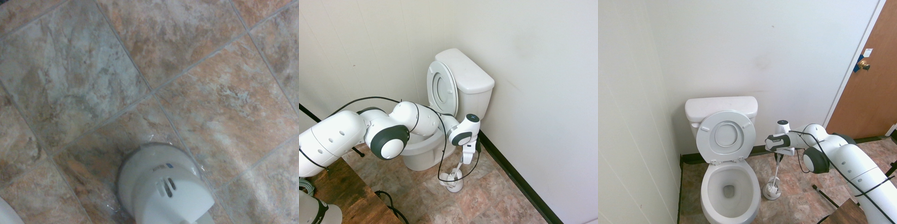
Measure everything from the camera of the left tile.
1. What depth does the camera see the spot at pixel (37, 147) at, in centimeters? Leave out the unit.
45.1
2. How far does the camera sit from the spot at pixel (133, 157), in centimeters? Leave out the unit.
45.6
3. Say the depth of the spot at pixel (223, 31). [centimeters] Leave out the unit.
48.7
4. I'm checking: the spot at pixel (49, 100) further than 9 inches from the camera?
Yes.
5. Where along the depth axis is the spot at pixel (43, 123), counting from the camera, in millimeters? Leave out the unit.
451
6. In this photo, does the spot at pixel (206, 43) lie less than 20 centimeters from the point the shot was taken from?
No.
